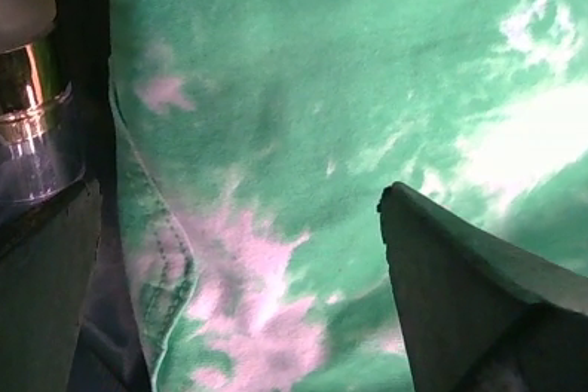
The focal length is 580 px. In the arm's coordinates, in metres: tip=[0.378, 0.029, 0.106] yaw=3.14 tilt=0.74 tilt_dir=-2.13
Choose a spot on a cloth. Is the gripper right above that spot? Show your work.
Cloth: at (407, 21)
Spot straight below the gripper: (202, 161)
Error right in the picture ~ 0.068 m
Error up in the picture ~ 0.039 m
Picture right, in the arm's axes = (cos(yaw), sin(yaw)) = (cos(3.14), sin(3.14)) = (-1.000, 0.002)
Picture up, in the arm's axes = (-sin(yaw), cos(yaw)) = (-0.002, -1.000)
Move = error right * picture right + error up * picture up = 0.068 * (-1.000, 0.002) + 0.039 * (-0.002, -1.000) = (-0.068, -0.039) m
Target = tip + move = (0.378, 0.029) + (-0.068, -0.039) = (0.310, -0.010) m
Length of the move = sqrt((-0.068)**2 + (-0.039)**2) = 0.078 m
Lined up (within 0.02 m)? 0.078 >= 0.02, so no
